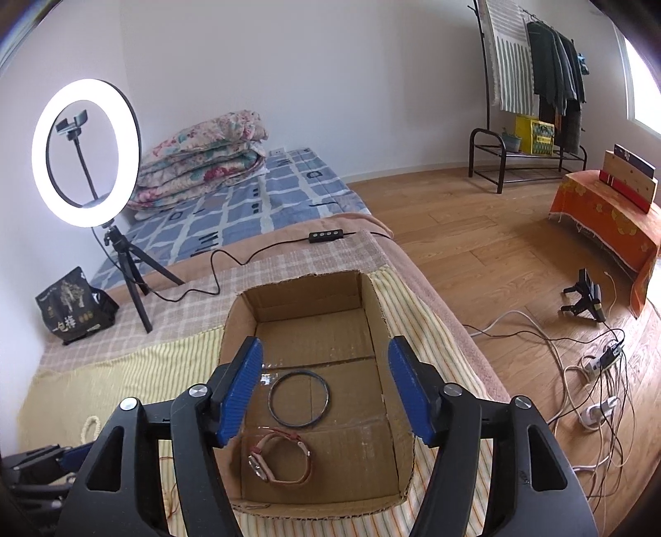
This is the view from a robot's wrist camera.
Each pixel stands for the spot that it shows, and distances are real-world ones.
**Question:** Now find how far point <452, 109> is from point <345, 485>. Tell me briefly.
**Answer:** ~2.037 m

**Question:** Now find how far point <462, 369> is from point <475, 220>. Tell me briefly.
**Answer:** ~1.071 m

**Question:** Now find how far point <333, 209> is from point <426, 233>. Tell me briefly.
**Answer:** ~0.582 m

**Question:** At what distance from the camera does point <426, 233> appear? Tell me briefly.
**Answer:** Close to 1.038 m.

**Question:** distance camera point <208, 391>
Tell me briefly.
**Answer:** 0.072 m, roughly.

